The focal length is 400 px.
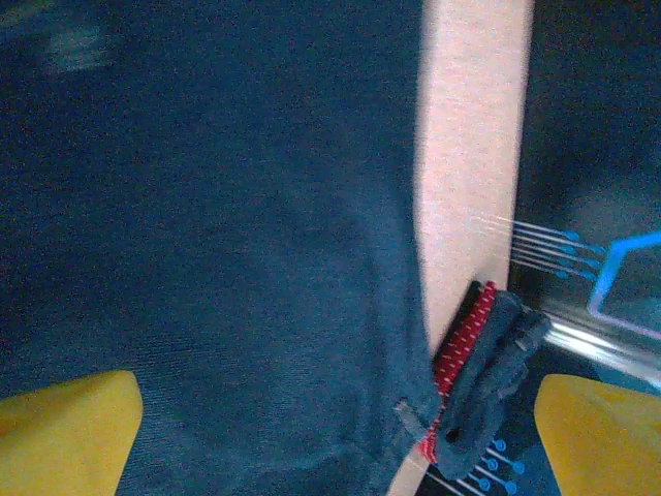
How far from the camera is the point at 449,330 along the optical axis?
0.514 meters

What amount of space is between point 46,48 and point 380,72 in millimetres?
154

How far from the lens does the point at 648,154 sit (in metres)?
0.447

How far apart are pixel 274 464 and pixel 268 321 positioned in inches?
3.76

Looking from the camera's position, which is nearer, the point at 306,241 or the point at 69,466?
the point at 69,466

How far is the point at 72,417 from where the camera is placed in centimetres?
7.2

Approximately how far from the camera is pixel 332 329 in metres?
0.236

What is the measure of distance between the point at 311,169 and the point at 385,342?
0.520 feet

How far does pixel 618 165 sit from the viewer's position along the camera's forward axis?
0.476 metres

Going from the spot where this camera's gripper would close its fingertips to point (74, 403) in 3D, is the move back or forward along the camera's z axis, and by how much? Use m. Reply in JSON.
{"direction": "back", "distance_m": 0.019}

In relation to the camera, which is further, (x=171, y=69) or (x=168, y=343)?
(x=168, y=343)

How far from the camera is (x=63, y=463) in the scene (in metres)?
0.070

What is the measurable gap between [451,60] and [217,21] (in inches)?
8.10

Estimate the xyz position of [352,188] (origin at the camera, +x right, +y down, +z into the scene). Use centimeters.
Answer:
(1.2, -3.1, 21.2)

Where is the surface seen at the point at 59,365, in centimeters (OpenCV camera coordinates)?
(-8.3, 3.6, 12.2)

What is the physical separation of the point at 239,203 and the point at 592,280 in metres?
0.690

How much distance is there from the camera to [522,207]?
2.015 ft

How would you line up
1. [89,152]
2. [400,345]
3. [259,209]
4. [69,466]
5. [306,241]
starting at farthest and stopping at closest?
[400,345]
[306,241]
[259,209]
[89,152]
[69,466]

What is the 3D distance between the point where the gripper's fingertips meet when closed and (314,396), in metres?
0.160

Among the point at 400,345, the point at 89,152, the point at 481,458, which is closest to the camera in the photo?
the point at 89,152

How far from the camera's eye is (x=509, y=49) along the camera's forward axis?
377mm

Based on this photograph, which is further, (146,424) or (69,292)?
(146,424)

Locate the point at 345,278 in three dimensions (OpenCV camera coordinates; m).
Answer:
(0.009, 0.018, 0.229)

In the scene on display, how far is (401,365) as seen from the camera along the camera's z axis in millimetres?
328

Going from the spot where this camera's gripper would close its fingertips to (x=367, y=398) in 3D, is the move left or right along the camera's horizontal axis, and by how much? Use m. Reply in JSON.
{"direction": "right", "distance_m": 0.026}

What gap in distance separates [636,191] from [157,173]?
1.855 feet

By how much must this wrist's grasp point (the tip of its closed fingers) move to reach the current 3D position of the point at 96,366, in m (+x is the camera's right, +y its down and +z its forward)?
(-0.078, 0.005, 0.037)
